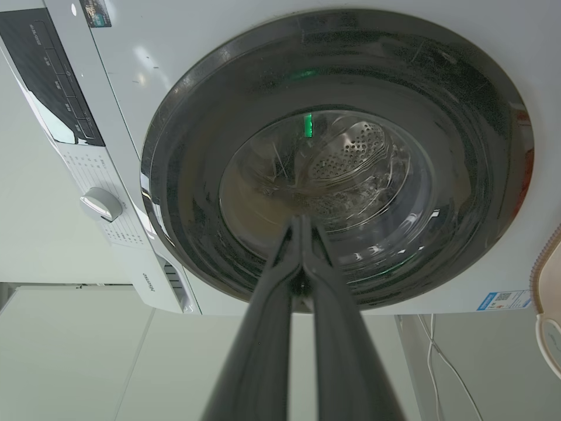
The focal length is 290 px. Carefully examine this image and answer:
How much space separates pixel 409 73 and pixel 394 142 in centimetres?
9.8

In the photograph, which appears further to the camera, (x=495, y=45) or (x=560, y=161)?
(x=560, y=161)

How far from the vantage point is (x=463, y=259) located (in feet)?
1.405

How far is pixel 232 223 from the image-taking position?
1.421 ft

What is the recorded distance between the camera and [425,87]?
0.262 m

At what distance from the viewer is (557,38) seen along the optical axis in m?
0.272

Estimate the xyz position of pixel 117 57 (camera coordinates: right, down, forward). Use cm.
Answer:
(-17.5, -16.5, 31.2)

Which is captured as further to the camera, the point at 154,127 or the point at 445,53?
the point at 154,127

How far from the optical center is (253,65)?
25.8 centimetres

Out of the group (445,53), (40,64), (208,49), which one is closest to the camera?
(445,53)

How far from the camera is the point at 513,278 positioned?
50.7 centimetres

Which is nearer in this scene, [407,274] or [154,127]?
[154,127]

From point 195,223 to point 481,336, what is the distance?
88.8 cm

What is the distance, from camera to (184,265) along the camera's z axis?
45.4 centimetres

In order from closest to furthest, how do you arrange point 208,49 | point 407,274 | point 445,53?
point 445,53
point 208,49
point 407,274

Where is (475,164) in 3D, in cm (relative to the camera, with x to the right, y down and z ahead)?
(22.6, -5.4, 31.9)

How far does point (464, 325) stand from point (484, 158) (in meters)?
0.814

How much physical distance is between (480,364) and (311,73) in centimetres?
98.5

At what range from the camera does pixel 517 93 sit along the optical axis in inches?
11.26

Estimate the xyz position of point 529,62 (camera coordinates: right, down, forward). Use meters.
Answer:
(0.270, -0.161, 0.285)

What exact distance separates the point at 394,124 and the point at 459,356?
0.986 metres

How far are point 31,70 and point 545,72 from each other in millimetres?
594

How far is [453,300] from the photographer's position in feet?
1.796
